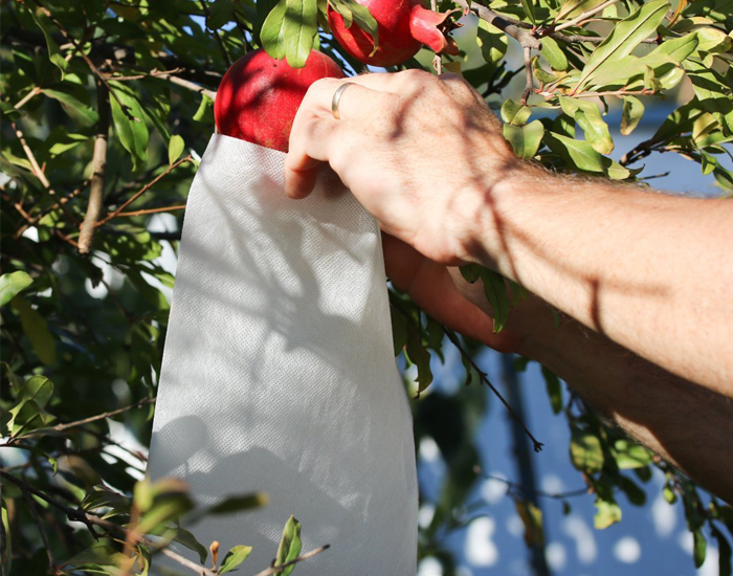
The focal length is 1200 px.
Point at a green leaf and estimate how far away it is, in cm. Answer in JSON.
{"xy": [130, 124], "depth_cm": 78.0}
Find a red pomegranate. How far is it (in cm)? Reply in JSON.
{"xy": [266, 96], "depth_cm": 63.7}
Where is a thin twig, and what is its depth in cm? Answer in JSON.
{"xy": [95, 173], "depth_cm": 85.6}
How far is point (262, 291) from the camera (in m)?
0.647
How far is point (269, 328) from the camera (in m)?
0.645
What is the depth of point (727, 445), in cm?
80.3
